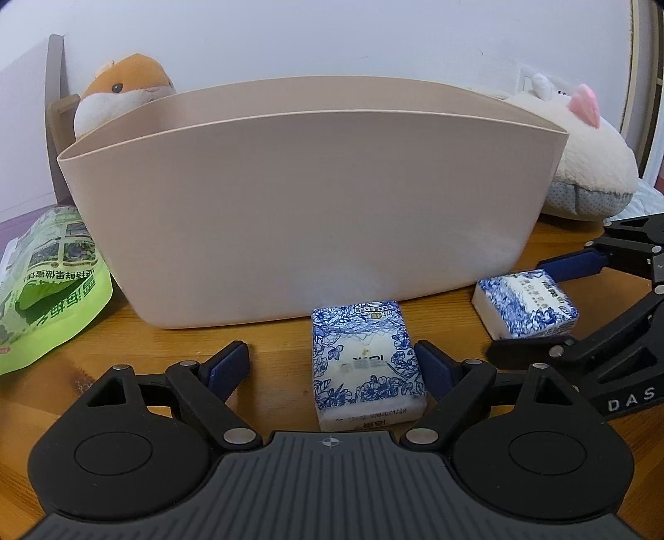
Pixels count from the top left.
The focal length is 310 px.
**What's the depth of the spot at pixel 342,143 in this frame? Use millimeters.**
103 millimeters

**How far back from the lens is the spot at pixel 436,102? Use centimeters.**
26.6 centimeters

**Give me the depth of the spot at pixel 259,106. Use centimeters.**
25.7 centimeters

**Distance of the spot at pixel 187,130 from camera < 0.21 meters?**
Yes

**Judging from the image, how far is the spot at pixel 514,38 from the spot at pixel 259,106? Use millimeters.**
467 millimeters

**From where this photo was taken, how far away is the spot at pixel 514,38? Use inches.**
13.7 inches

